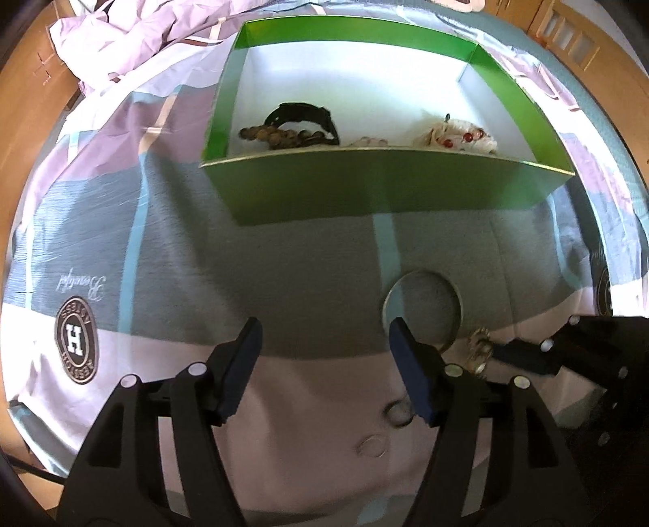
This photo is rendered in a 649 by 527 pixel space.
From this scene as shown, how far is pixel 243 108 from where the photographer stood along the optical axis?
17.4 cm

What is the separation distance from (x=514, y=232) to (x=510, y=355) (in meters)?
0.123

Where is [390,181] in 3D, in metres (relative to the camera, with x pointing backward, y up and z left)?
(-0.133, 0.043, -0.037)

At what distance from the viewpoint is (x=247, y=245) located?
0.163 meters

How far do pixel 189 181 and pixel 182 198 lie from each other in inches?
0.73

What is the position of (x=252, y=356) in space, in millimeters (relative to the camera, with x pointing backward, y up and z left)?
(-100, -43, 31)

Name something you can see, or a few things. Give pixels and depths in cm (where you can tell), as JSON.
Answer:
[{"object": "silver bangle", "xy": [422, 310]}, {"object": "green box", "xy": [385, 182], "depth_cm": 13.4}, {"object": "bedsheet", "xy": [283, 292], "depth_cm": 15.5}]

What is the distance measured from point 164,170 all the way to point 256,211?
10.4cm

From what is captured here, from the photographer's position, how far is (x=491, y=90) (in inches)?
7.44

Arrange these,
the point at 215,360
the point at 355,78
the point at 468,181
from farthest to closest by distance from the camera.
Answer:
the point at 355,78, the point at 468,181, the point at 215,360

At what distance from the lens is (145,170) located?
0.164m

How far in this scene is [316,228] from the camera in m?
0.169

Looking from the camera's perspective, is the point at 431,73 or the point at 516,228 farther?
the point at 431,73

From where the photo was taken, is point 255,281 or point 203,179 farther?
point 203,179

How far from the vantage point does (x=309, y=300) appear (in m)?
0.155

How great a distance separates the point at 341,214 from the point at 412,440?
16.6 cm

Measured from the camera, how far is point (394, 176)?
0.128 m

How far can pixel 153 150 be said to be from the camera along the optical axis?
17.0 cm
